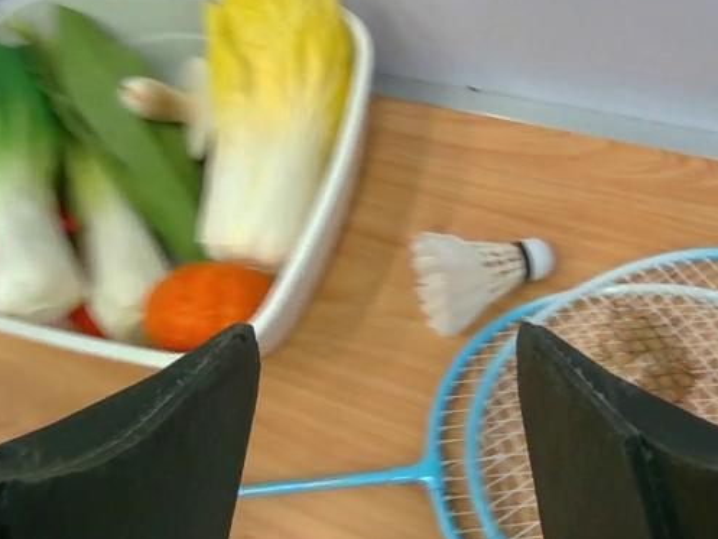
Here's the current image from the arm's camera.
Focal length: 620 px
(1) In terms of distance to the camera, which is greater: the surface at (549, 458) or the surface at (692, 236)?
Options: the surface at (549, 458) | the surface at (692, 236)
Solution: the surface at (692, 236)
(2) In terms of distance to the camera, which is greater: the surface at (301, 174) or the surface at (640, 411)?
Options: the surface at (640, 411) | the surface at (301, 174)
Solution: the surface at (301, 174)
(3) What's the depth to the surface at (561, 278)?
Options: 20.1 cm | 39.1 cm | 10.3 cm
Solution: 39.1 cm
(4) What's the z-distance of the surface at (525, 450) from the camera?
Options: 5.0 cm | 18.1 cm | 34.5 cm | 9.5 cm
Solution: 34.5 cm
